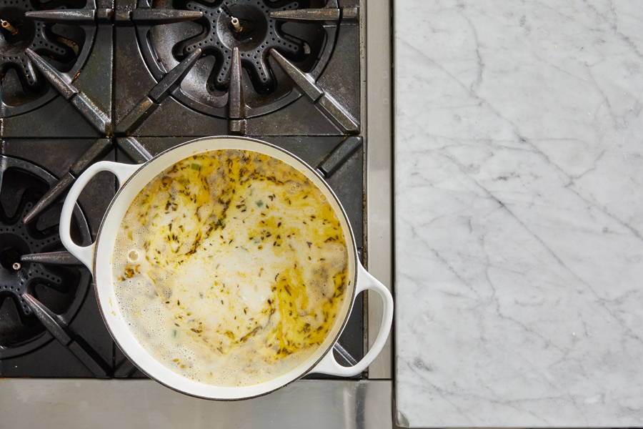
**What length does the burner grate prong at (318, 95) have?**
About 132 millimetres.

**Camera distance of the pot handle at (380, 338)?**
The pot handle at (380, 338) sits about 814 millimetres away.

**Depth to the white enameled pot, please.**
That's 843 millimetres.

**I'd like to know the width of the pot rim.**
My estimate is 267 millimetres.

**Estimate depth: the pot rim.**
808 millimetres or so.

**I'm about to grab the white enameled pot. How wide is it?**
I'd estimate 269 millimetres.

